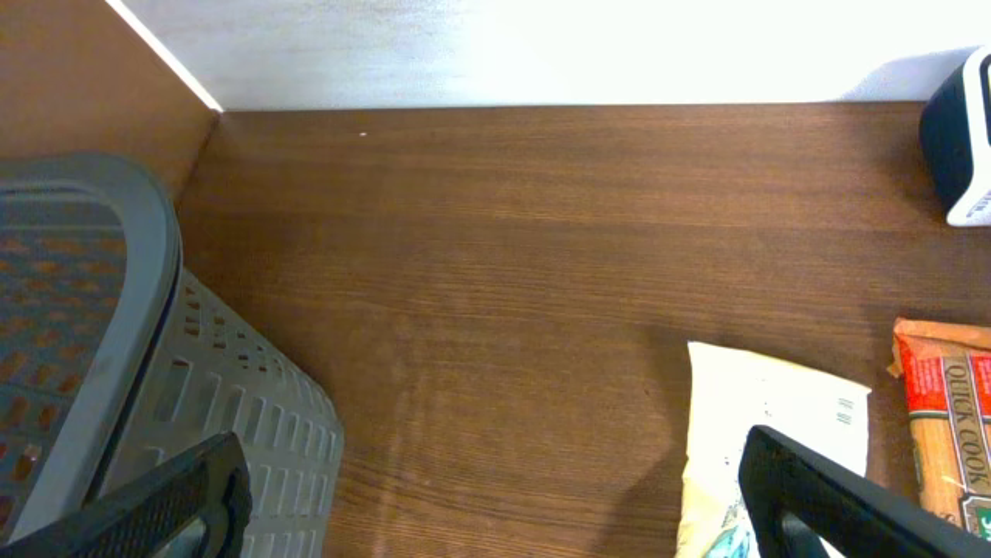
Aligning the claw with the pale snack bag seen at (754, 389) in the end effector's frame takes 18.1 cm to the right and 15.1 cm down.
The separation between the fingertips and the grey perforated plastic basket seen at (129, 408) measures 13.8 cm.
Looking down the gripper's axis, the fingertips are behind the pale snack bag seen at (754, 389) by 21.0 cm.
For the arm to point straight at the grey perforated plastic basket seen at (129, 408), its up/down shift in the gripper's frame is 3.7 cm down.
